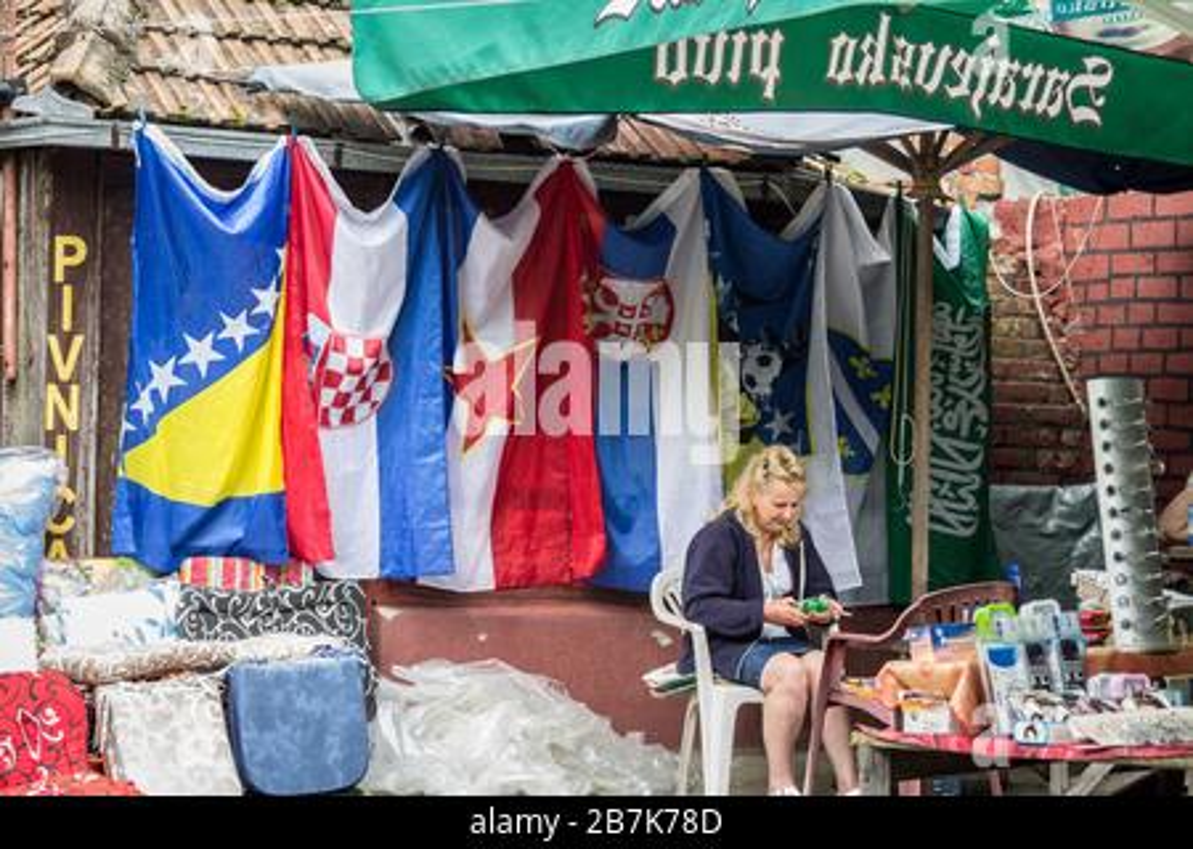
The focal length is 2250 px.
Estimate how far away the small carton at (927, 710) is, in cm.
746.9
